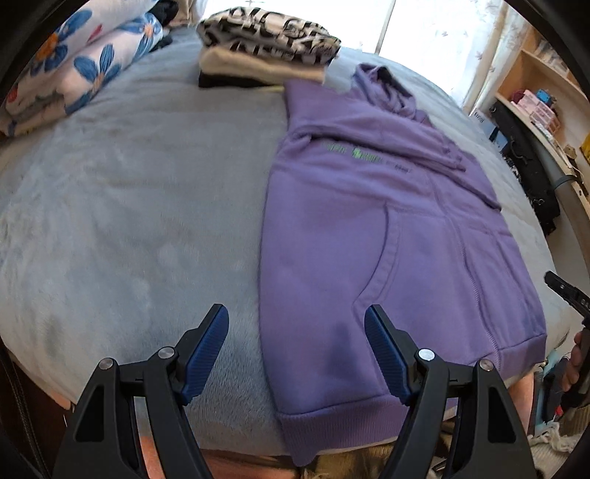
the surface at (184, 128) z distance from camera: 27.5 centimeters
the surface at (121, 279) distance from lens: 15.6 centimeters
the surface at (238, 121) depth (from camera): 30.3 centimeters
